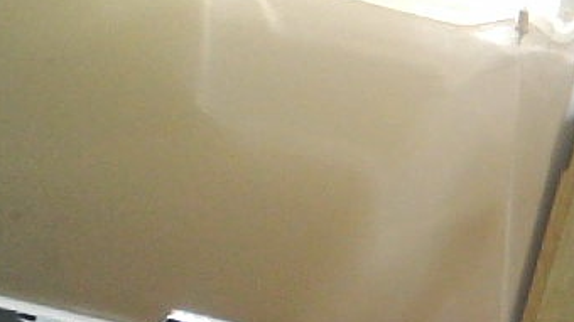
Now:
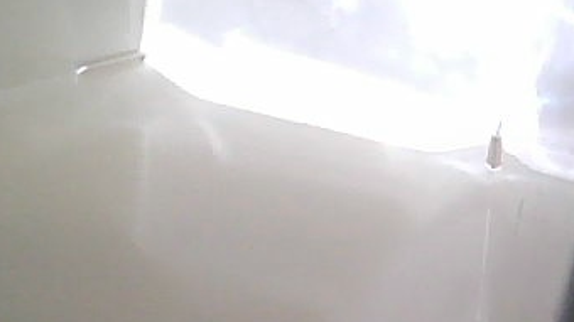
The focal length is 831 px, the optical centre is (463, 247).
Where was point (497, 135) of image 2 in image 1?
[524, 9]
